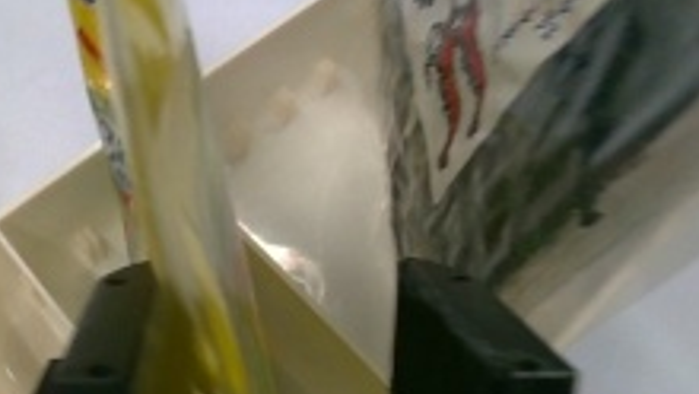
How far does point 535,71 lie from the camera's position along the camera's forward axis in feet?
0.487

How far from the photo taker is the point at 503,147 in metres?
0.157

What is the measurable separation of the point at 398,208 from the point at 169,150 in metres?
0.133

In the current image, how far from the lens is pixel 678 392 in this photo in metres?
0.281

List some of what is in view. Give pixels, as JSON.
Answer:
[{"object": "pouch", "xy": [176, 347]}]

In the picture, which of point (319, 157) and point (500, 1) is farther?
point (319, 157)

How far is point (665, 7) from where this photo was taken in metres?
0.123

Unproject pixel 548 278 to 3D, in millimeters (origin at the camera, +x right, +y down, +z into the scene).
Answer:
(39, 17, 148)

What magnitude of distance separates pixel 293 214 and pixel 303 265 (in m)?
0.023

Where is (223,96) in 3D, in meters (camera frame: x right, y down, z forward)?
(-0.048, -0.038, 0.262)

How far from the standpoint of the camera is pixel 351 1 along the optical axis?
11.38 inches

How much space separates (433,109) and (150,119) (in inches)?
4.35

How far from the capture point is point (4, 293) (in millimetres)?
215

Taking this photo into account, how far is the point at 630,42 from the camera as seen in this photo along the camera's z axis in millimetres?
127

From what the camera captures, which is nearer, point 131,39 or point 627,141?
point 131,39

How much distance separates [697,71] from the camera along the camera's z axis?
4.63 inches

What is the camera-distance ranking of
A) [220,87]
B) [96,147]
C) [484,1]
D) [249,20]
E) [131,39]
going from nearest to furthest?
[131,39] → [484,1] → [96,147] → [220,87] → [249,20]

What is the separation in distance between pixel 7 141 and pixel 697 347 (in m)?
0.290
